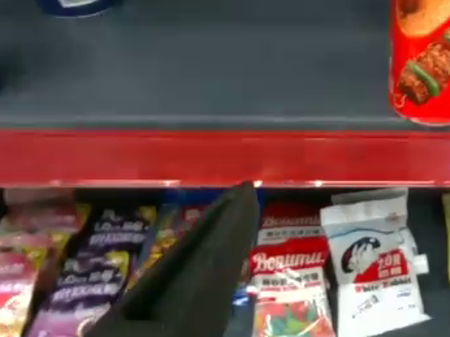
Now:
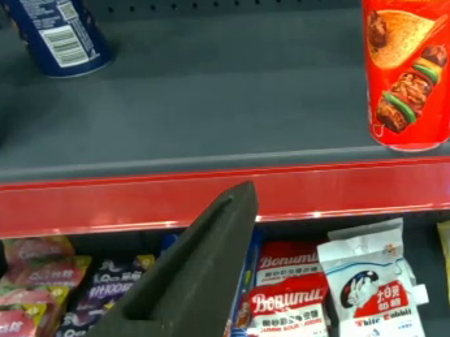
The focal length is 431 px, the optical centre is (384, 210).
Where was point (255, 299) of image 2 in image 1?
[256, 258]
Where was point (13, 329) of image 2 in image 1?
[14, 271]
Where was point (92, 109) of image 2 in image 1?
[98, 56]
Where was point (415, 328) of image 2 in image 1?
[413, 297]
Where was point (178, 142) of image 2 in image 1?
[188, 98]
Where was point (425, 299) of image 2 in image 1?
[425, 270]
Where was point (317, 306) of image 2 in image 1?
[318, 269]
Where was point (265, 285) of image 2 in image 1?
[267, 245]
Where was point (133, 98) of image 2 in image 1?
[141, 46]
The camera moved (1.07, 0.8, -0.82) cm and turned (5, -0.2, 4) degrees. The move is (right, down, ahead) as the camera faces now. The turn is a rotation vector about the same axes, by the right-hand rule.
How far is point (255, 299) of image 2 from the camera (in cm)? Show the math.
Match in image 1: (256, 258)
Lens distortion: small
Without the rotation = (256, 258) rotated by (-5, 0.2, -4) degrees = (261, 305)
Parallax in x = 261 − 255 = 6 px, too small to triangulate
Estimated depth ≈ 67.9 cm
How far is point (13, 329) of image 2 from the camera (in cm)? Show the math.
Match in image 1: (14, 271)
Lens distortion: small
Without the rotation = (14, 271) rotated by (-5, 0.2, -4) degrees = (16, 336)
Parallax in y = 336 − 329 = 7 px, too small to triangulate
Estimated depth ≈ 65.9 cm
